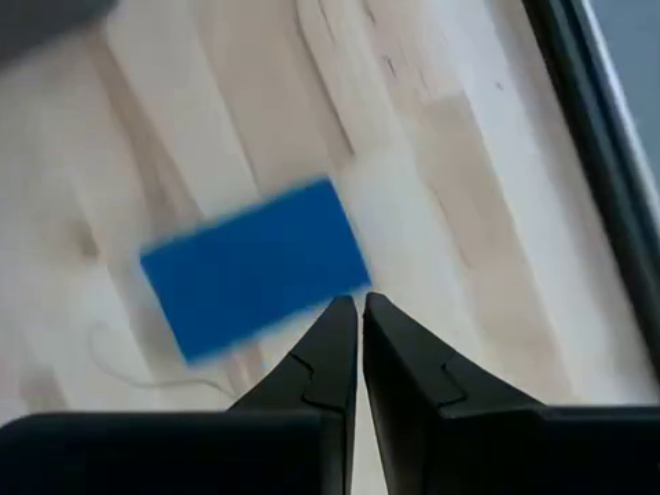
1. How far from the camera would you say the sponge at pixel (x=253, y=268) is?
Roughly 242 mm.
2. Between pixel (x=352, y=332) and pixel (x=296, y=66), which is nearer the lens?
Pixel (x=352, y=332), it seems.
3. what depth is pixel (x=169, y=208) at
About 238 mm.
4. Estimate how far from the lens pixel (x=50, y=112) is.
Looks like 230 mm.
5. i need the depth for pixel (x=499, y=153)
Estimated at 263 mm.
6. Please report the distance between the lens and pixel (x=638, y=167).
267 mm.
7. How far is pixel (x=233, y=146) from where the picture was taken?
243 mm or so.
